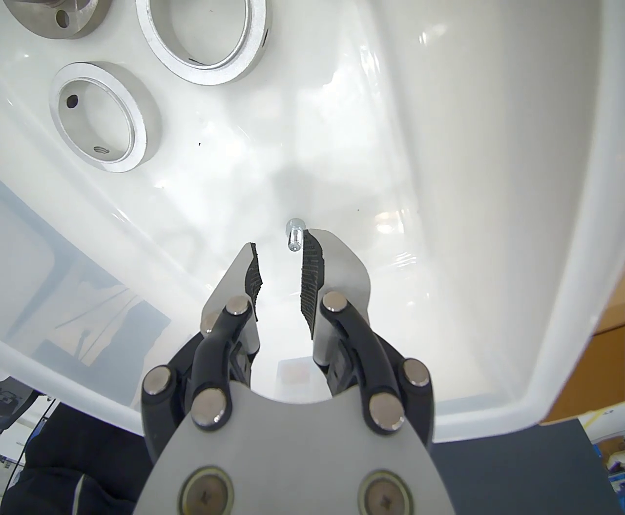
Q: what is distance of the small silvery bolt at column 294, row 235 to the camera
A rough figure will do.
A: 6 in
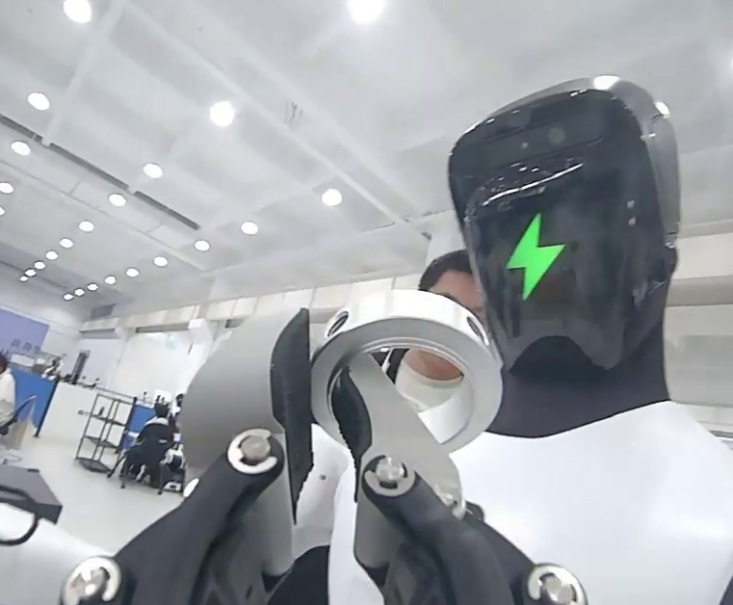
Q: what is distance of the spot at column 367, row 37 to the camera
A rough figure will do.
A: 168 in
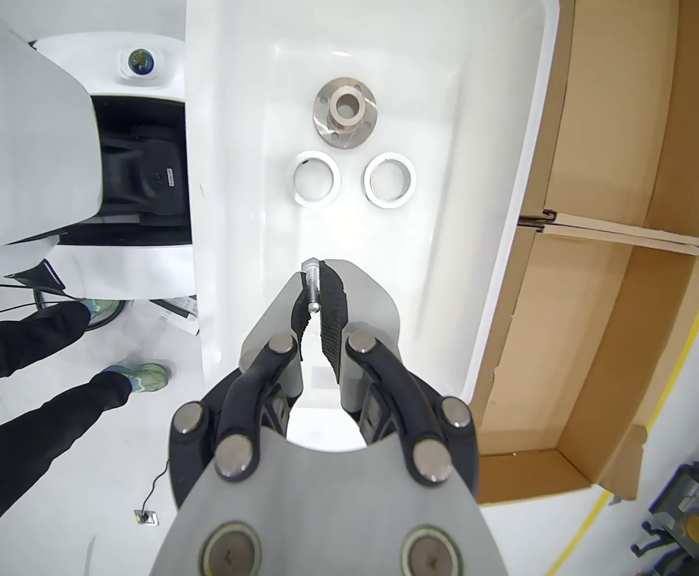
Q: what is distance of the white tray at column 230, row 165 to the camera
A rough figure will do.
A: 9 in
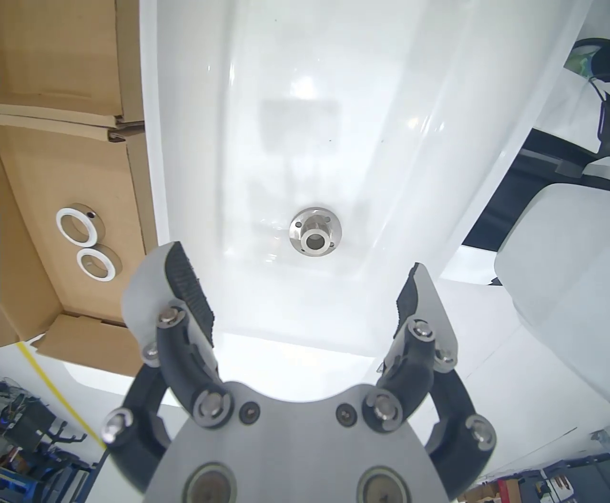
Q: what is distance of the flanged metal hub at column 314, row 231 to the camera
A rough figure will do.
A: 9 in
